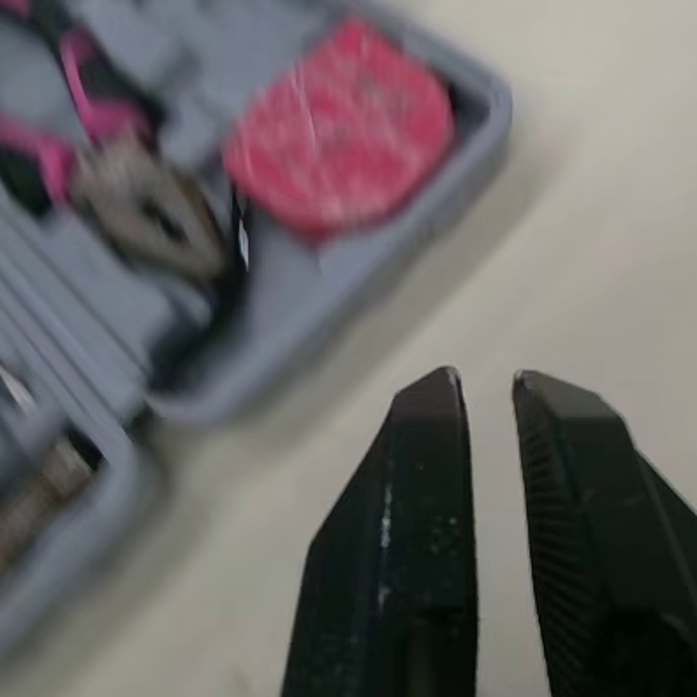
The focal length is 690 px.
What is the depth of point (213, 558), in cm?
15.8
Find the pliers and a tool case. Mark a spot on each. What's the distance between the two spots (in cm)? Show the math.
Pliers: at (150, 210), depth ≈ 17.9 cm
Tool case: at (115, 342), depth ≈ 16.8 cm
Offset across the image ≈ 3.5 cm
Depth offset = 17.9 − 16.8 = 1.1 cm
Distance = √(offset across the image² + depth offset²) = √(3.5² + 1.1²) = 3.7 cm
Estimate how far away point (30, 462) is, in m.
0.162
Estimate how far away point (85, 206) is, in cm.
18.3
